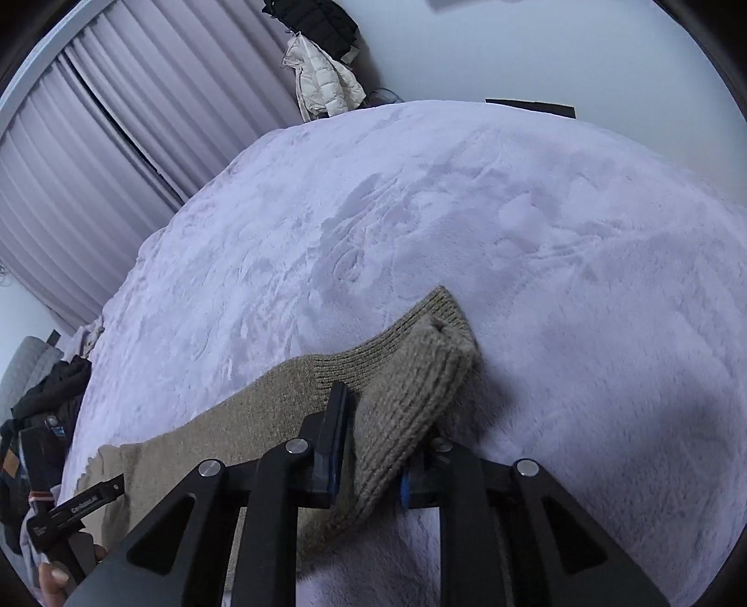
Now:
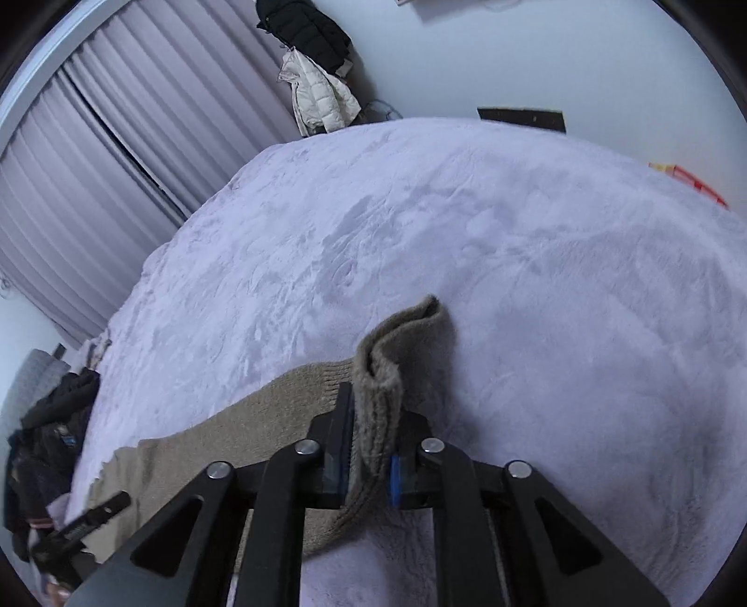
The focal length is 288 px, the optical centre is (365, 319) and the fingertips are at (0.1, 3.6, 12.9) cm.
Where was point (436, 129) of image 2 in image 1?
[453, 108]
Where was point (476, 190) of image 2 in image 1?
[508, 172]
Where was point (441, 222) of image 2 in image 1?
[467, 206]
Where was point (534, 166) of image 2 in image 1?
[574, 149]
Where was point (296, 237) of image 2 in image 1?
[292, 220]
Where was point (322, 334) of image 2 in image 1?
[324, 341]
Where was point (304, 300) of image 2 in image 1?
[297, 294]
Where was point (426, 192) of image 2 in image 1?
[447, 171]
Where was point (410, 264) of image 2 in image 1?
[431, 260]
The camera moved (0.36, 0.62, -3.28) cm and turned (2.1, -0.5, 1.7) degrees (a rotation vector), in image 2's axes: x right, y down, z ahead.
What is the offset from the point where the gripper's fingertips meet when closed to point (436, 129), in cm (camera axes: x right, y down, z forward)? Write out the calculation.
Match in image 1: (453, 108)
Lens distortion: too large to triangulate
Depth by eye: about 23.4 cm
Right of the camera: about 7.0 cm
Down from the camera: about -18.8 cm
Offset = (right, down, depth) - fingertips = (7.0, -18.8, 23.4) - (0.1, 3.6, 12.9) = (6.9, -22.4, 10.5) cm
Would closing now pinch that exact spot? no
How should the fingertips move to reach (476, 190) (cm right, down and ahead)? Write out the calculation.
Match in image 1: (508, 172)
Lens distortion: too large to triangulate
Depth by eye: about 15.6 cm
Right of the camera: about 6.9 cm
Down from the camera: about -8.0 cm
Offset = (right, down, depth) - fingertips = (6.9, -8.0, 15.6) - (0.1, 3.6, 12.9) = (6.8, -11.6, 2.7) cm
Would closing now pinch that exact spot? no
